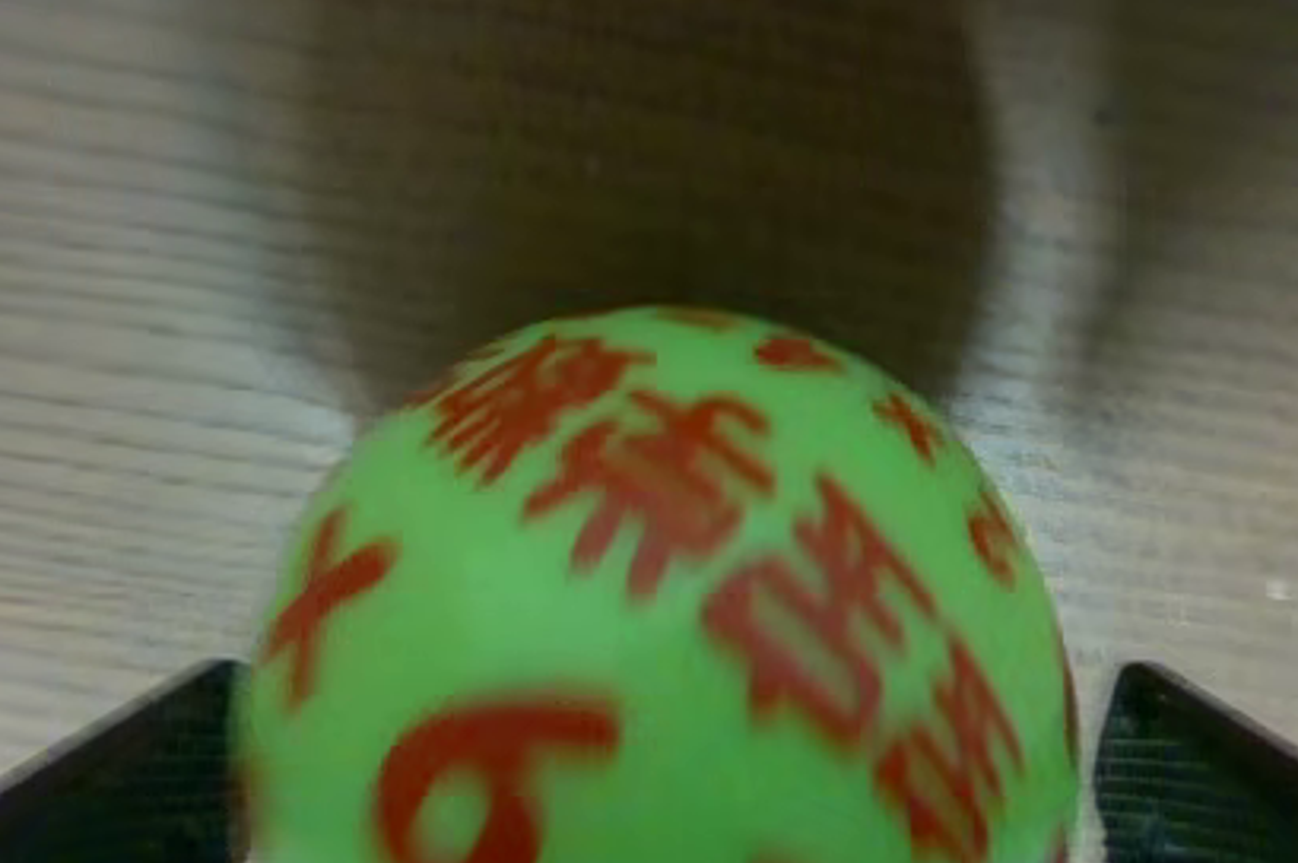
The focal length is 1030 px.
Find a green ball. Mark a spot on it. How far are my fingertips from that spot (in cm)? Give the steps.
Where the fingertips would meet: at (651, 717), depth ~ 9.5 cm
Green ball: at (661, 686), depth ~ 5.6 cm
Ahead = object depth - fingertip depth = 5.6 - 9.5 = -3.9 cm
Right of the fingertips ~ 0.1 cm
Down from the fingertips ~ -1.6 cm
Distance = sqrt(ahead**2 + right**2 + down**2) = sqrt((-3.9)**2 + 0.1**2 + (-1.6)**2) = 4.2 cm
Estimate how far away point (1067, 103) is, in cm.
9.1
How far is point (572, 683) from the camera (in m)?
0.056
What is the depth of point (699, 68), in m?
0.091
